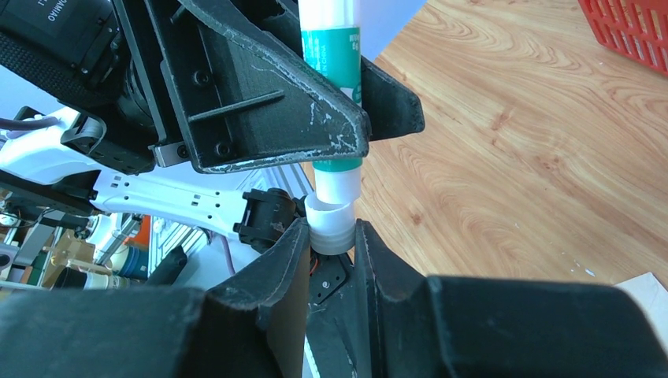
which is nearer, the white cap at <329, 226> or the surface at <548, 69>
The white cap at <329, 226>.
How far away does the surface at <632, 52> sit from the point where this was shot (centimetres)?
~34.4cm.
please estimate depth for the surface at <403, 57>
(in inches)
~24.5in.
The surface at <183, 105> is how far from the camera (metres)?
~0.135m.
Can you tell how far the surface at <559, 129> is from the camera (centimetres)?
~38.6cm.
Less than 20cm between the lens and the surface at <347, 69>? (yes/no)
Yes.
